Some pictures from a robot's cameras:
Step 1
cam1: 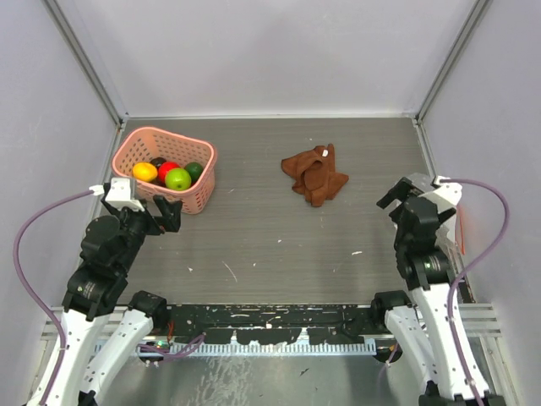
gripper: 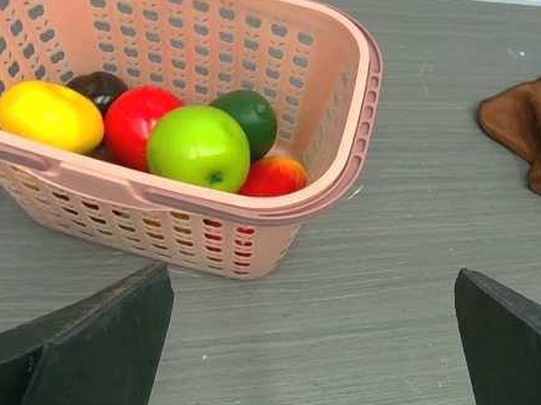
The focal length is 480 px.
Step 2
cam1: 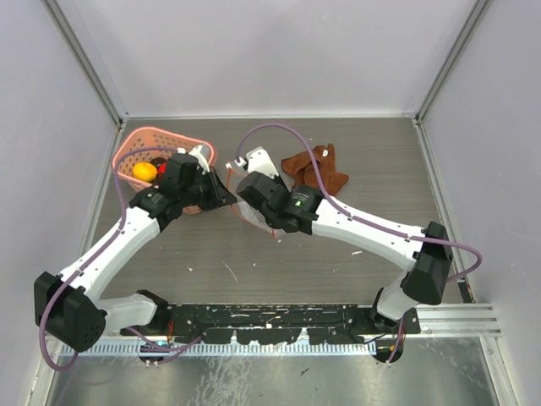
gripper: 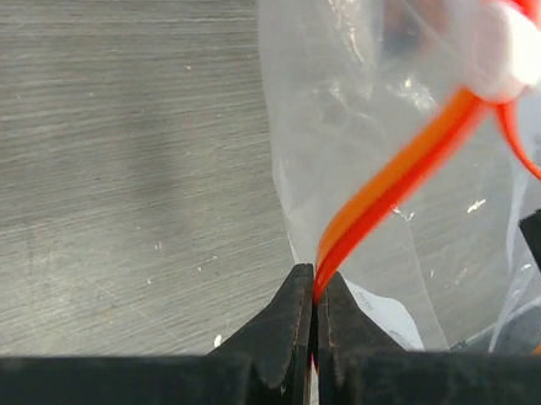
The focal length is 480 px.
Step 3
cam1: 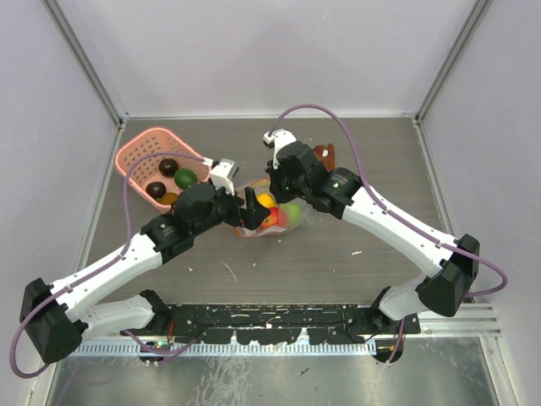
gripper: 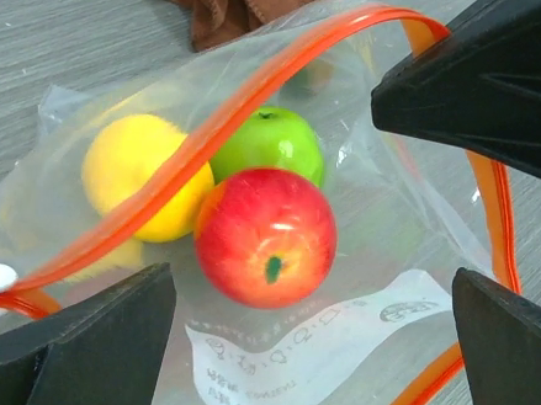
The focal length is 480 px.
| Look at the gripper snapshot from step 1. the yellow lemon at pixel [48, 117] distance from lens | 15.1 inches. |
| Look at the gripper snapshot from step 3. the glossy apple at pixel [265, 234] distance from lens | 9.5 inches. |
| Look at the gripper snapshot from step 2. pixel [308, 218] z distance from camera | 14.8 inches. |
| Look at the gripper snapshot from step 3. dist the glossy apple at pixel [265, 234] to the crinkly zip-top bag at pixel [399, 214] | 8.1 inches. |
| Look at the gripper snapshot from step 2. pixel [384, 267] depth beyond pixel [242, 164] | 3.6 inches. |
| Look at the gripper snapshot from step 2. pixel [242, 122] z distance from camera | 13.2 inches. |
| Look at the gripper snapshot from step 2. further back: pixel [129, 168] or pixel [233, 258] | Pixel [233, 258]. |
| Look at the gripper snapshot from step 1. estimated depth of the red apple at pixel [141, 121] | 16.4 inches. |
